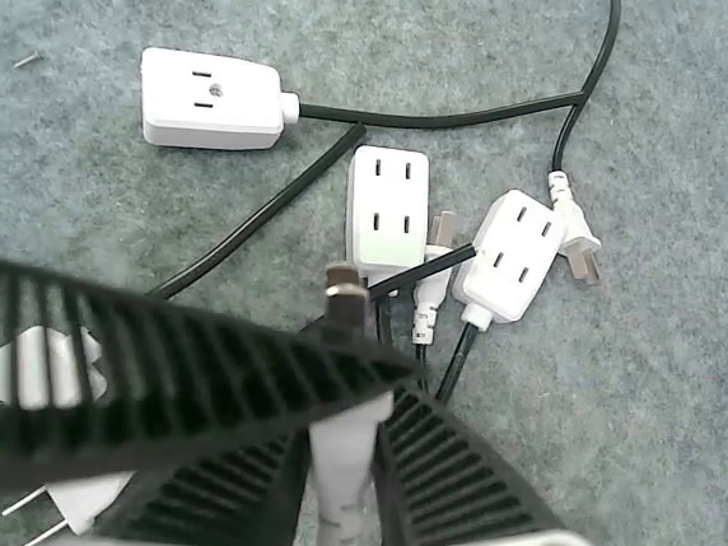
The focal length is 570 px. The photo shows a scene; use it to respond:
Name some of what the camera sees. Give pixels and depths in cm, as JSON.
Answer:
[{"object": "white socket", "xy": [388, 206], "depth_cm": 22.4}]

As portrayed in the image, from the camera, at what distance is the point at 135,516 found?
0.080m

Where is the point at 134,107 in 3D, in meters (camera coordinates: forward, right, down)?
(0.227, -0.088, -0.064)

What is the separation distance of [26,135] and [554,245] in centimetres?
20.6

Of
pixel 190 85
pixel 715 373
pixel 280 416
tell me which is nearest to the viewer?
pixel 280 416

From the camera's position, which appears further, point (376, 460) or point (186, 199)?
point (186, 199)

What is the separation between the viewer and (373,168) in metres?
0.227

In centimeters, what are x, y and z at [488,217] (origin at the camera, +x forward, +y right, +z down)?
(24.1, 5.3, -2.4)

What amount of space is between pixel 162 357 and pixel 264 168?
0.571ft

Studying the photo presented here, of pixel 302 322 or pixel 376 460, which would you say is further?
pixel 302 322

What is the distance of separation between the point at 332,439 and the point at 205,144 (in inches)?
6.04

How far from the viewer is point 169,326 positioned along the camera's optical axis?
69 millimetres

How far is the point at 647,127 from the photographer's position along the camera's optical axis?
282 millimetres

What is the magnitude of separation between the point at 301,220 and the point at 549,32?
16.1 cm

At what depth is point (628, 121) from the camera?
28.0 cm

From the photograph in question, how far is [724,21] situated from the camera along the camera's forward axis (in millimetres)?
311

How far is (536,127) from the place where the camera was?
268 millimetres

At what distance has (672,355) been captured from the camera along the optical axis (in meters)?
0.252
